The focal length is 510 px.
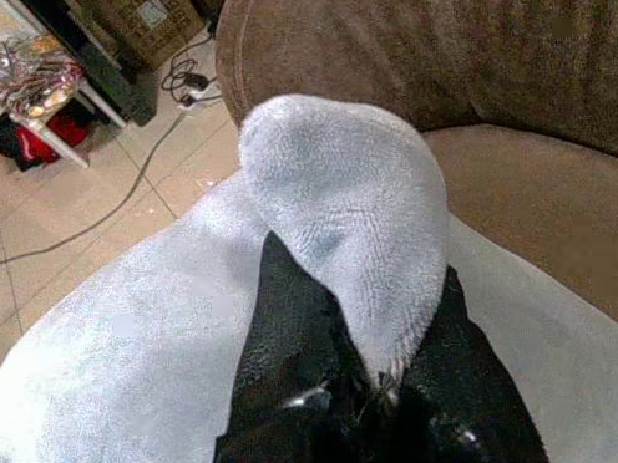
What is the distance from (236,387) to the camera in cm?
6.1

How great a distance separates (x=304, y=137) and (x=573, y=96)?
0.530m

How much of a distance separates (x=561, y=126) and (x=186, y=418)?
1.834 ft

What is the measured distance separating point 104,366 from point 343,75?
55.2 cm

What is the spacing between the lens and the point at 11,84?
5.146ft

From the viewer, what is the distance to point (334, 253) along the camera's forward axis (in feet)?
0.214

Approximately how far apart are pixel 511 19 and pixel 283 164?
20.57 inches

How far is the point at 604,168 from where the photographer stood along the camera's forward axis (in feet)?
1.717

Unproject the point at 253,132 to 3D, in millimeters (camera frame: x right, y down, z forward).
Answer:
(-7, -13, 67)

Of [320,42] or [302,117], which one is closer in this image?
[302,117]

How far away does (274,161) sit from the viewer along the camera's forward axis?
6.7cm

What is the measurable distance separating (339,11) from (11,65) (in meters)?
1.398

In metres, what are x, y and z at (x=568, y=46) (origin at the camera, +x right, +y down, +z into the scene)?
(0.251, -0.179, 0.473)

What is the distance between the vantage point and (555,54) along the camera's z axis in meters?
0.487

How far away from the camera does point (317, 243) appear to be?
0.066 metres

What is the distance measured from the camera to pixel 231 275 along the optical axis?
110 mm

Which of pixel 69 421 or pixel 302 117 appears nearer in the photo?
pixel 302 117

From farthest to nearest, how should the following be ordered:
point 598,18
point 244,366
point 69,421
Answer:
point 598,18 → point 69,421 → point 244,366

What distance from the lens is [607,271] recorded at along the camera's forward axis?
17.95 inches

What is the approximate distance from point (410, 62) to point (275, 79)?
164mm

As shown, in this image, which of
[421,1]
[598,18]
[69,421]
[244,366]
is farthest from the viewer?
[421,1]

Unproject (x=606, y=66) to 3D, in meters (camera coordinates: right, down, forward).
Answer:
(0.277, -0.154, 0.458)
